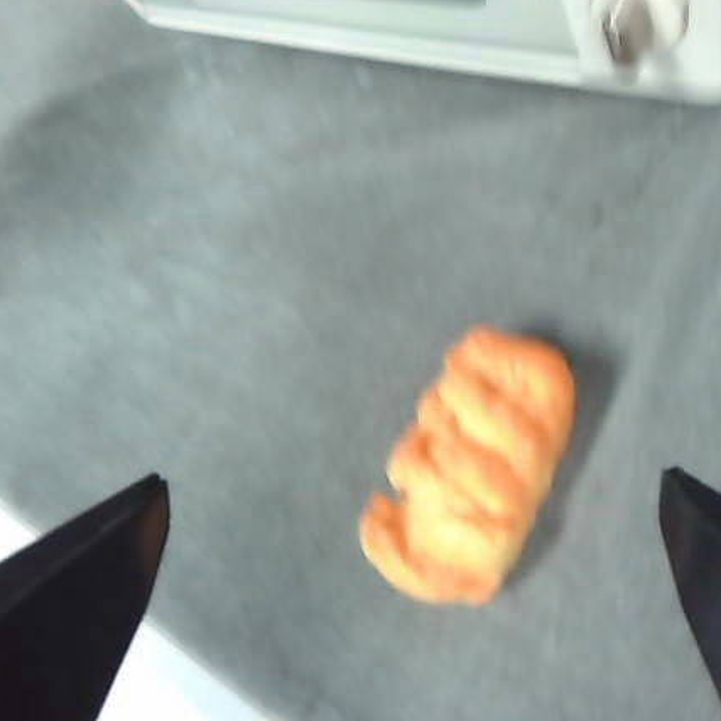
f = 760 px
### Hey, how wide's the bread, in centimetres?
5.9 centimeters

### How long is the bread, measured along its longest visible side, in centimetres?
It's 10.8 centimeters long.

